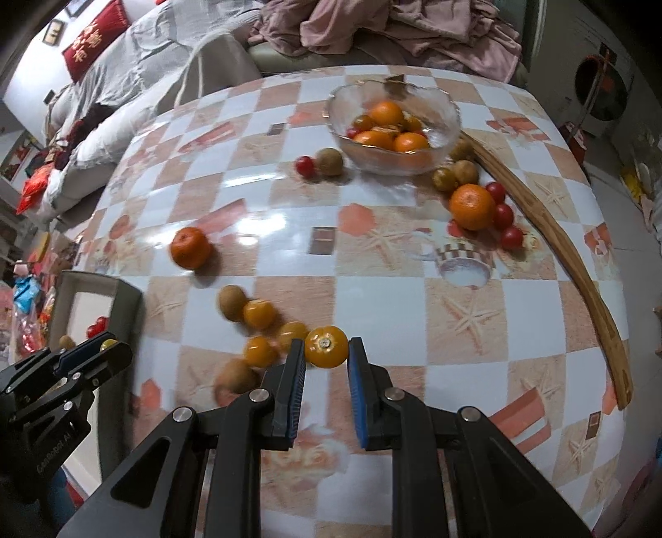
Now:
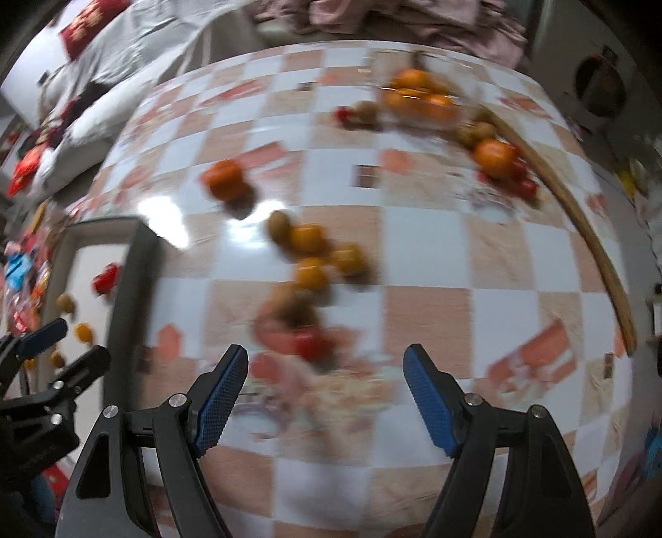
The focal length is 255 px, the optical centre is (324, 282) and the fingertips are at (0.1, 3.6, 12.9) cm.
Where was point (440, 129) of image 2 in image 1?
[409, 175]
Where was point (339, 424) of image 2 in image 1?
[287, 482]
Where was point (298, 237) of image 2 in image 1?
[248, 315]
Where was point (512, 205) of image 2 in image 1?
[489, 261]
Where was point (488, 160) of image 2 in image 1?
[463, 212]
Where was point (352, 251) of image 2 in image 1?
[293, 333]
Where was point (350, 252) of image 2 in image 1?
[291, 334]
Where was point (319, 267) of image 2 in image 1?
[266, 346]
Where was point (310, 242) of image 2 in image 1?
[259, 320]
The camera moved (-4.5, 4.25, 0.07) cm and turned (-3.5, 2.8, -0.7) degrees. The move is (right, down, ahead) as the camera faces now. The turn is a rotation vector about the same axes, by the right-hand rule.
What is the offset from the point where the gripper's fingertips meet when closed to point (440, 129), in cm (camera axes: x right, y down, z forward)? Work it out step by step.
In image 1: (409, 175)
Lens distortion: too large to triangulate
Depth ≈ 19.1 cm
Right of the camera ≈ 10.9 cm
Down from the camera ≈ -14.5 cm
From the fingertips = (right, down, depth) - fingertips = (10.9, -14.5, 19.1) - (0.1, 3.6, 12.9) = (10.8, -18.1, 6.2) cm
Would the fingertips close on that exact spot? no
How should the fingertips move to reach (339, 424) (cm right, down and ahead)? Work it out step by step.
In image 1: (287, 482)
Lens distortion: too large to triangulate
Depth ≈ 14.6 cm
Right of the camera ≈ 1.0 cm
Down from the camera ≈ 9.2 cm
From the fingertips = (right, down, depth) - fingertips = (1.0, 9.2, 14.6) - (0.1, 3.6, 12.9) = (0.9, 5.6, 1.7) cm
Would the fingertips close on that exact spot? no
